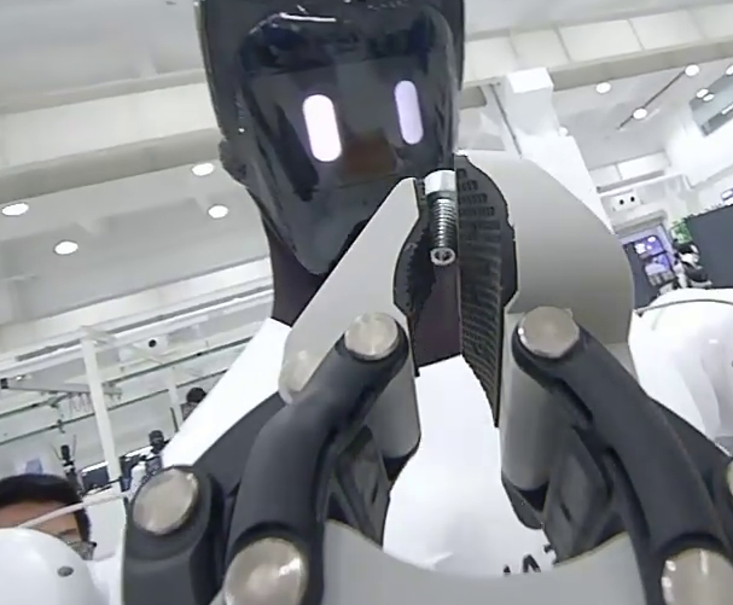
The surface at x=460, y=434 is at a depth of 29 centimeters.
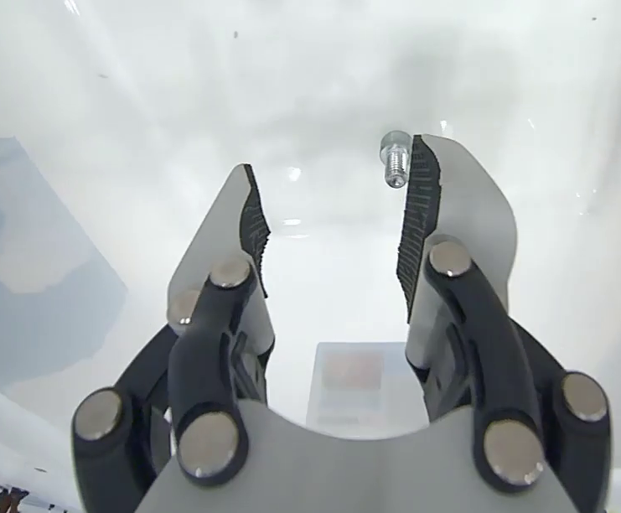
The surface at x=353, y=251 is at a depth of 20 centimeters.
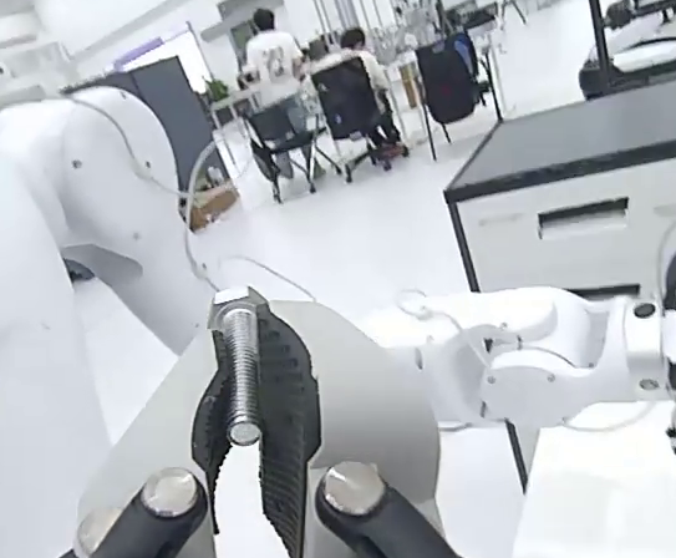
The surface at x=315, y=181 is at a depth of 430 centimeters.
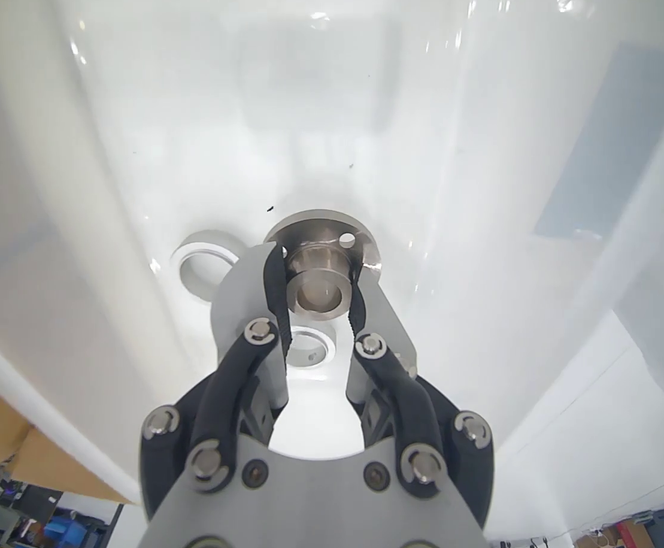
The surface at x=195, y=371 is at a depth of 25 centimeters.
